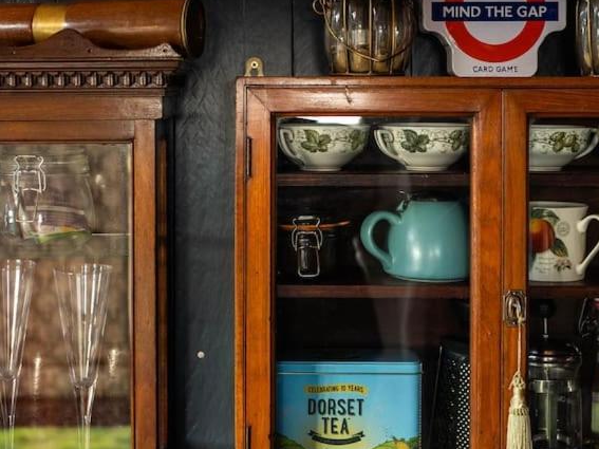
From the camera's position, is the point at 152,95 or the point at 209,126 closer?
the point at 152,95

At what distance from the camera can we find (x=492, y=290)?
1693 mm

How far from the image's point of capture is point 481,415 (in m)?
1.70

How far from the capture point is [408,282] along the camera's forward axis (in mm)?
1747

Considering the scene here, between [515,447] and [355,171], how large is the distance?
468mm

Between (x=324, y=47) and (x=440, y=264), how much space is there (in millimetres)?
430

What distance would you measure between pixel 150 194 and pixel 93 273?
0.15 m

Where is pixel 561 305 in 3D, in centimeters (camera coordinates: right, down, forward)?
(39, 12, 173)

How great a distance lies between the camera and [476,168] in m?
1.69

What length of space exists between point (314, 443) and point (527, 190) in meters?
0.50

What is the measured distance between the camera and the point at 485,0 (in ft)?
6.34

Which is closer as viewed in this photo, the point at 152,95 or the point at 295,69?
the point at 152,95

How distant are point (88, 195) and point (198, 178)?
31 cm

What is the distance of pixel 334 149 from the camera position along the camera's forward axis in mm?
1714

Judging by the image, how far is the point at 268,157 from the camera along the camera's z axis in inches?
66.0

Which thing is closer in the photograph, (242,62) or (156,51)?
(156,51)

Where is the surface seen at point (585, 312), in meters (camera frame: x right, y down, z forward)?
(0.44, 0.13, 1.75)

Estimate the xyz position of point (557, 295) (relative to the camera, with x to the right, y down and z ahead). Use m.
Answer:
(0.39, 0.11, 1.73)

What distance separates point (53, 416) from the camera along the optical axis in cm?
172

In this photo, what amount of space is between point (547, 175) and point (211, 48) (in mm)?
614

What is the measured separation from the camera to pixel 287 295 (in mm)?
1713
